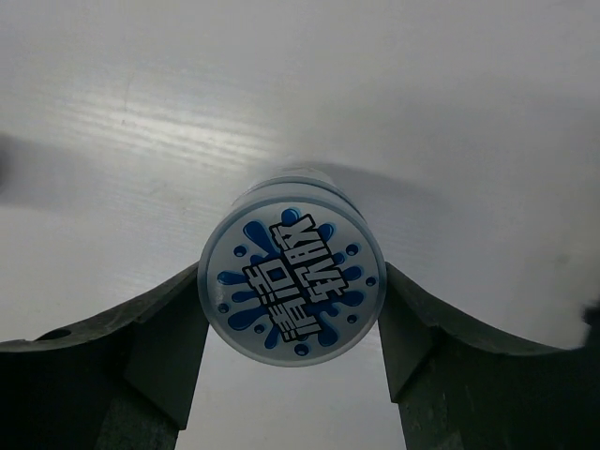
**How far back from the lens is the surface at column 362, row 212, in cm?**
about 22.6cm

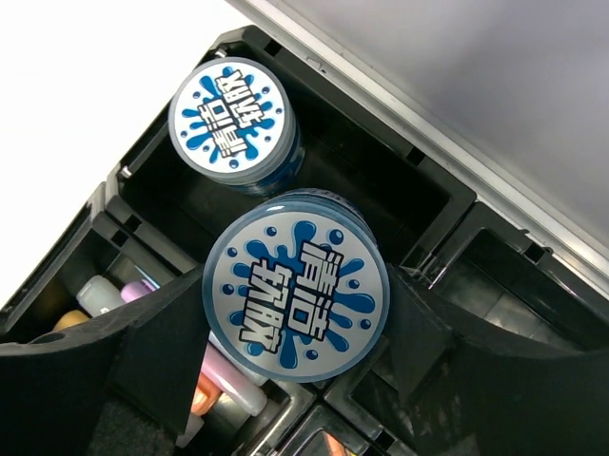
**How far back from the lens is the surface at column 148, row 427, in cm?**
about 9.1cm

